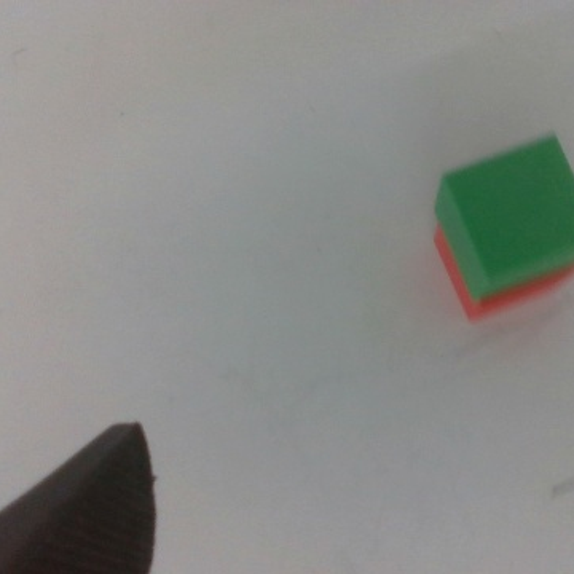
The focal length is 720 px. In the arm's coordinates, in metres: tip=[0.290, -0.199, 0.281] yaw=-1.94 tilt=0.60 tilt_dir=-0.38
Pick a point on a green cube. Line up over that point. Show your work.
Green cube: pixel (517, 222)
Going straight down, the gripper lands at: (368, 463)
Error right in the picture ≈ 0.060 m
Error up in the picture ≈ 0.090 m
Picture right, in the arm's axes = (cos(yaw), sin(yaw)) = (cos(-1.94), sin(-1.94)) = (-0.361, -0.933)
Picture up, in the arm's axes = (-sin(yaw), cos(yaw)) = (0.933, -0.361)
Move = error right · picture right + error up · picture up = 0.060 · (-0.361, -0.933) + 0.090 · (0.933, -0.361) = (0.062, -0.088) m
Target = tip + move = (0.290, -0.199) + (0.062, -0.088) = (0.352, -0.287) m
Length of the move = √(0.062² + (-0.088)²) = 0.108 m
Already lined up (within 0.02 m)? 0.108 ≥ 0.02, so no
